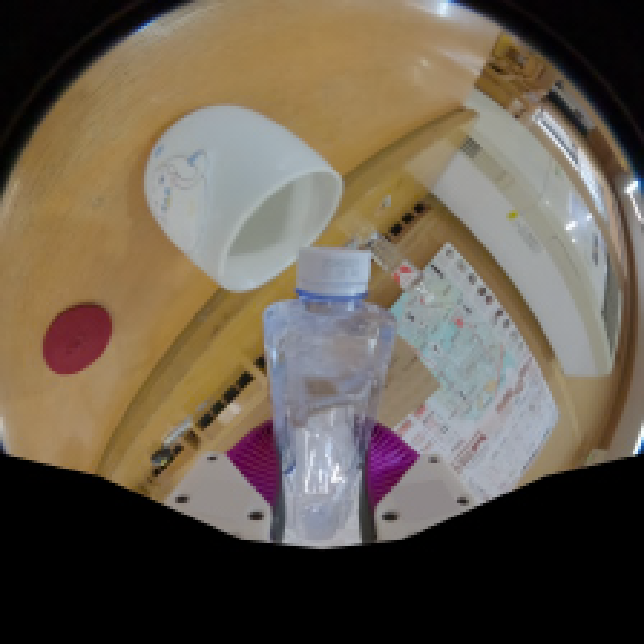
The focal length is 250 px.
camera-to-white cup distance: 8 centimetres
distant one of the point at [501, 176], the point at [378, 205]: the point at [501, 176]
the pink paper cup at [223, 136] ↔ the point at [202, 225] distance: not in frame
